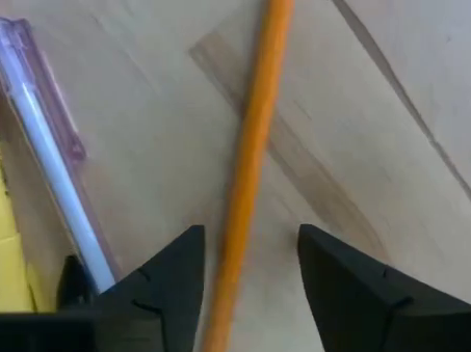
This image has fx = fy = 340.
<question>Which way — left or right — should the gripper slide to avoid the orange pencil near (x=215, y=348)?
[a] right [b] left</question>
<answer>[a] right</answer>
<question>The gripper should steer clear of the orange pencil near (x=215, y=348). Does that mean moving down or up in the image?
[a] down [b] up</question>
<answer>[b] up</answer>
